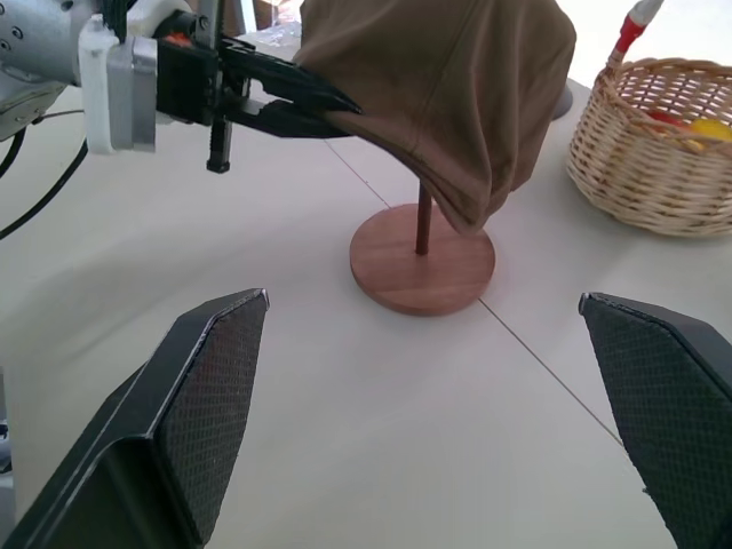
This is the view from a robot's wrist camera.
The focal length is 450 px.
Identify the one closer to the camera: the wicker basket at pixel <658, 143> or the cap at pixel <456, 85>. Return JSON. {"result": "cap"}
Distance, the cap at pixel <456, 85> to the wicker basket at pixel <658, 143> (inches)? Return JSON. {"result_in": 10.4}
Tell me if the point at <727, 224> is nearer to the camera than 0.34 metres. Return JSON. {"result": false}
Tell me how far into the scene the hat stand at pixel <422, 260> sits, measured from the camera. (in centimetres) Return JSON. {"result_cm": 43.0}
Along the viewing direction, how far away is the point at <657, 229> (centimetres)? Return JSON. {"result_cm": 44.3}
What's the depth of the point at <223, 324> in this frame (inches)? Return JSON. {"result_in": 3.0}
